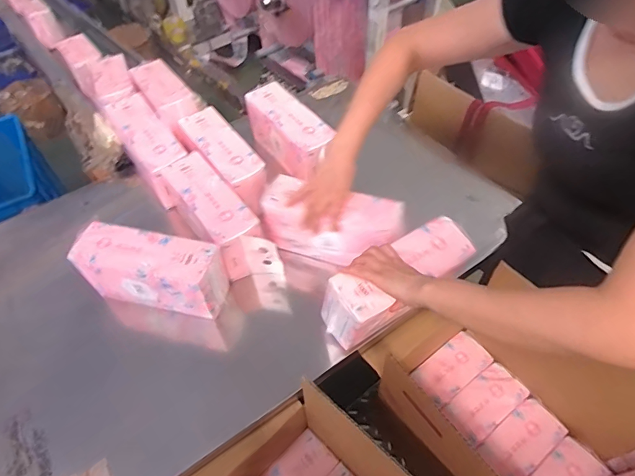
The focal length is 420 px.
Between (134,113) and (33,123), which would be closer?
(134,113)

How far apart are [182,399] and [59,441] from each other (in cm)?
18.6

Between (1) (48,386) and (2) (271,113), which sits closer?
(1) (48,386)

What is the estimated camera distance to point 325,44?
195.8cm

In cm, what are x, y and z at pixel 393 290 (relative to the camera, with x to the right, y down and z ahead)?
(10.6, 7.3, 59.4)

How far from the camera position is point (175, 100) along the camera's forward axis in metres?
0.957

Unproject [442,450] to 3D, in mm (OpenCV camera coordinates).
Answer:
(184, 314, 626)

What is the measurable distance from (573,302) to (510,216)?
1.234 feet

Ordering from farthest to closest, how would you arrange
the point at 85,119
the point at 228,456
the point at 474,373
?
the point at 85,119
the point at 474,373
the point at 228,456

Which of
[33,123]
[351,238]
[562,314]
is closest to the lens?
[562,314]

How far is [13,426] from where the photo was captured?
66.9cm

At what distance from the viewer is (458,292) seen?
52.6 cm

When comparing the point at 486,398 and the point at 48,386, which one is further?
the point at 486,398

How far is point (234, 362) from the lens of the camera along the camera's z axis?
77.6 cm

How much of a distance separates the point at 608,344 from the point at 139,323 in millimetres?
766

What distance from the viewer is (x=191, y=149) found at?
90.4 cm

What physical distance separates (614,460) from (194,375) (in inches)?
29.69

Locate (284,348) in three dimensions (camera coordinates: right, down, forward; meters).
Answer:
(-0.062, 0.207, 0.799)

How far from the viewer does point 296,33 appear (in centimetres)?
212.9

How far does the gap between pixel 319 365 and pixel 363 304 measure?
8.19 inches

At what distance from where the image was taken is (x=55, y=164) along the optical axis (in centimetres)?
220.8

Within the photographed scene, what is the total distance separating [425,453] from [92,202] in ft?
2.972

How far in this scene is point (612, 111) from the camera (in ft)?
1.608
